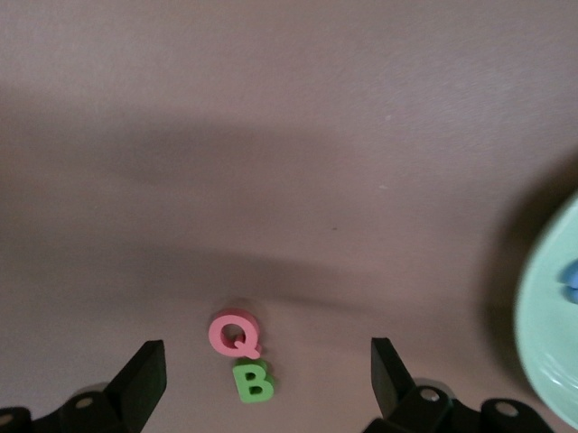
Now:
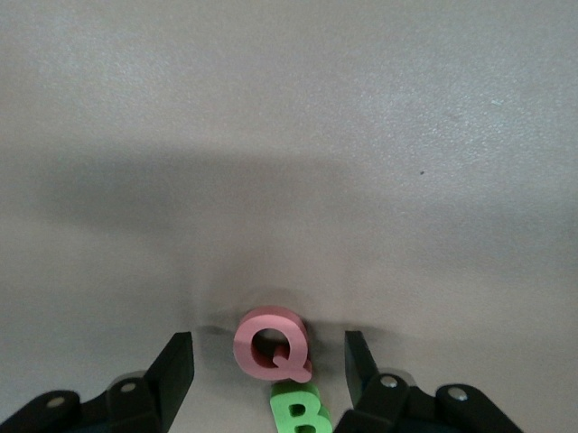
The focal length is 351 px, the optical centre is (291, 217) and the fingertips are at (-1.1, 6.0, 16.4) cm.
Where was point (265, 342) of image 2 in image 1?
[230, 330]
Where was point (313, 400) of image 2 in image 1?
[261, 371]
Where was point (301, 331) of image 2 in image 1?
[253, 326]
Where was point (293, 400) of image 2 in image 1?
[247, 369]
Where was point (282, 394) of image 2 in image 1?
[240, 365]
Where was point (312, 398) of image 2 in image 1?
[260, 369]
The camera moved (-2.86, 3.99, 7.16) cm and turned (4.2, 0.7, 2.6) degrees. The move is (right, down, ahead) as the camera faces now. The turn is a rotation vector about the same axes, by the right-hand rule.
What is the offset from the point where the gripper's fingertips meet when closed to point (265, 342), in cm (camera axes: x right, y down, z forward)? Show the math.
Match in image 1: (230, 330)
Lens distortion: small
With the camera's turn undone = (230, 330) rotated by (-4.2, -0.7, -2.6) degrees = (230, 362)
Shift in x = 230 - 265 = -35 px
Pixels from centre = 230 - 291 = -61 px
Depth = (focal length * move right - pixels from centre * move ahead) / shift = (351 * (-2.86) - (-61) * 7.16) / (-35) = (-1003.86 - (-436.76)) / (-35) = -567.1 / (-35) = 16.2 cm
Right of the camera = (x - centre x) * depth / focal length = (265 - 291) * 16.2 / 351 = -1.2 cm
Down from the camera = (y - centre y) * depth / focal length = (342 - 217) * 16.2 / 351 = 5.8 cm
From the fingertips = (right, down, depth) - fingertips = (-1.2, 5.8, 16.2) - (-1.1, 6.0, 16.4) = (-0.1, -0.2, -0.2) cm
If I closed now, would that point be between the fingertips? yes
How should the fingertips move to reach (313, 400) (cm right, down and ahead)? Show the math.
Match in image 1: (261, 371)
Lens distortion: small
With the camera's turn undone = (261, 371) rotated by (-4.2, -0.7, -2.6) degrees = (263, 404)
Shift in x = 263 - 313 = -50 px
Pixels from centre = 263 - 291 = -28 px
Depth = (focal length * move right - pixels from centre * move ahead) / shift = (351 * (-2.86) - (-28) * 7.16) / (-50) = (-1003.86 - (-200.48)) / (-50) = -803.38 / (-50) = 16.1 cm
Right of the camera = (x - centre x) * depth / focal length = (313 - 291) * 16.1 / 351 = 1.0 cm
Down from the camera = (y - centre y) * depth / focal length = (400 - 217) * 16.1 / 351 = 8.4 cm
From the fingertips = (right, down, depth) - fingertips = (1.0, 8.4, 16.1) - (-1.1, 6.0, 16.4) = (2.1, 2.4, -0.3) cm
If I closed now, would that point be between the fingertips? no
